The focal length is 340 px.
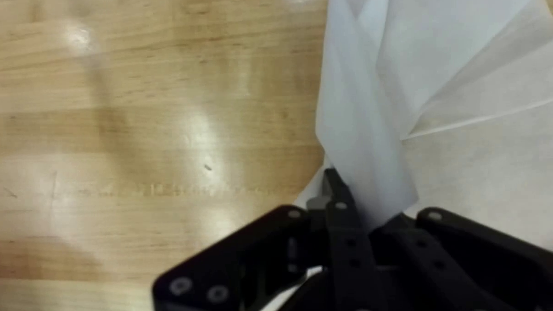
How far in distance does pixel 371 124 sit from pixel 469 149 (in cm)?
5.6

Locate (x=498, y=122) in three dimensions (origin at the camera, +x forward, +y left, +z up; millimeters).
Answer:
(159, -106, 16)

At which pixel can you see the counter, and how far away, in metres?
(126, 145), 0.197 metres

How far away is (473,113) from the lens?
162 mm

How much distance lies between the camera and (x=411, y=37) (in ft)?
0.548

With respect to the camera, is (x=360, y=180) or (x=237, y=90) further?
(x=237, y=90)

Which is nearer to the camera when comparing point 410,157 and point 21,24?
point 410,157

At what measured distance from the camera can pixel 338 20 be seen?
165 mm

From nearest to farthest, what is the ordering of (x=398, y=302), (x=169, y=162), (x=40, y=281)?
(x=398, y=302)
(x=169, y=162)
(x=40, y=281)

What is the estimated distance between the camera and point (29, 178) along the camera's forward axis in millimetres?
212

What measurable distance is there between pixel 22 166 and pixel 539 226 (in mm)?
289

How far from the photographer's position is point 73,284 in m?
0.212

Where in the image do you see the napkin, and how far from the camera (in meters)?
(456,62), 0.164 meters

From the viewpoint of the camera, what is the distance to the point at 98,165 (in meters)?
0.202

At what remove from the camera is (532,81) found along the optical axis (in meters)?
0.156

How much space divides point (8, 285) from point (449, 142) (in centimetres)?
28.0

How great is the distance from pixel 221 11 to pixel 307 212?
121mm

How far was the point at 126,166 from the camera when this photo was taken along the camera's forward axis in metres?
0.198

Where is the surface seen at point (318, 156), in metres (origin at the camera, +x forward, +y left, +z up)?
(0.177, -0.022, 0.000)
